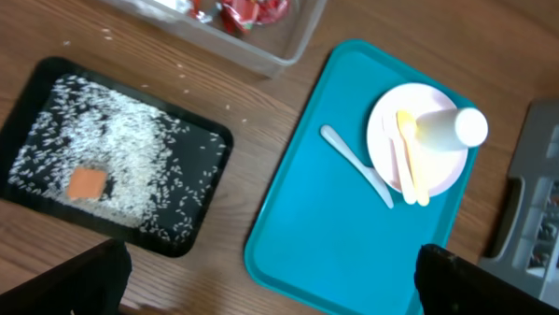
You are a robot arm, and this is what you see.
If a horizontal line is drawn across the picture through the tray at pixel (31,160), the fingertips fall below it.
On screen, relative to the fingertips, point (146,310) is lower.
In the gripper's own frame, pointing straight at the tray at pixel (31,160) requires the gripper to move down.
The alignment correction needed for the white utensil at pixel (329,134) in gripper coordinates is 3.4 inches to the right and 4.6 inches down.
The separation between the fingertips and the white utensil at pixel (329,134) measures 15.4 inches.
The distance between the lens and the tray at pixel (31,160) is 15.6 inches.
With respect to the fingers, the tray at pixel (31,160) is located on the left.
